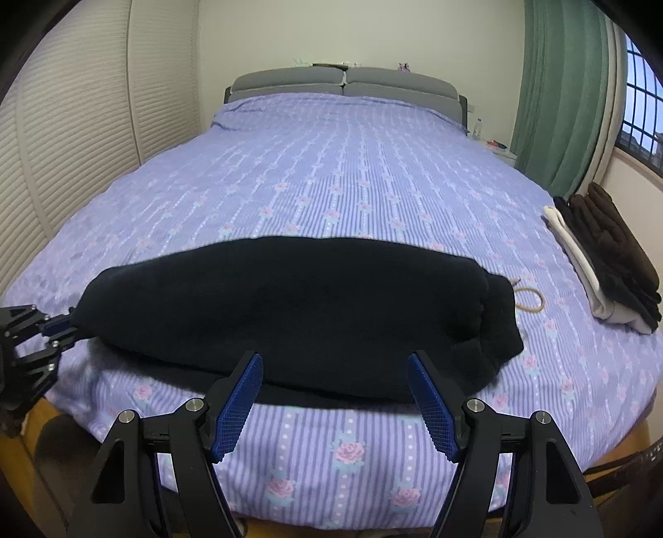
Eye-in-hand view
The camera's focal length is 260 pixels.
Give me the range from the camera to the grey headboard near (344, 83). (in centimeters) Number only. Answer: 151.0
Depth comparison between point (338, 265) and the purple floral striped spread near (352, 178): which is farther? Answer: purple floral striped spread near (352, 178)
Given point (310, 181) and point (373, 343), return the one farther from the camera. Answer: point (310, 181)
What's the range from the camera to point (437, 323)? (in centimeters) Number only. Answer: 20.6
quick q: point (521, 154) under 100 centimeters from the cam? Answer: no
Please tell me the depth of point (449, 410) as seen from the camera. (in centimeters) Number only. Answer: 7.0
